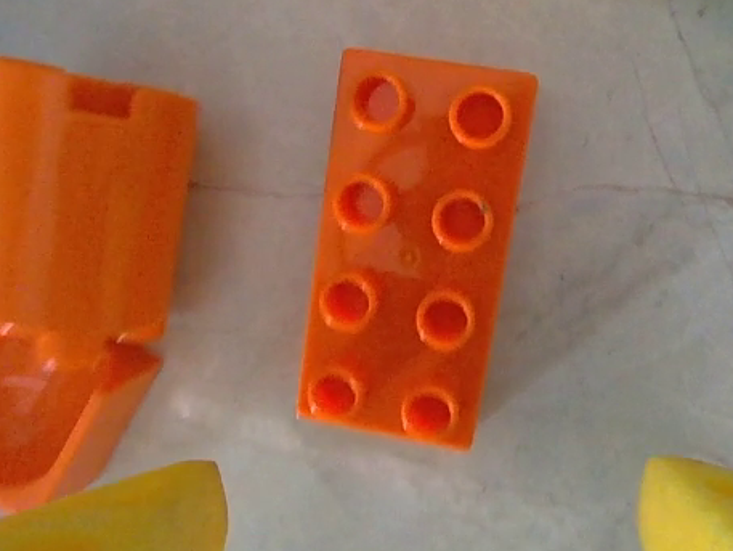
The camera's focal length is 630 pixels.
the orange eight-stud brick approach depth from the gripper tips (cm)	2
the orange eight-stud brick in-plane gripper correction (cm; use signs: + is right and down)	[0, -3]
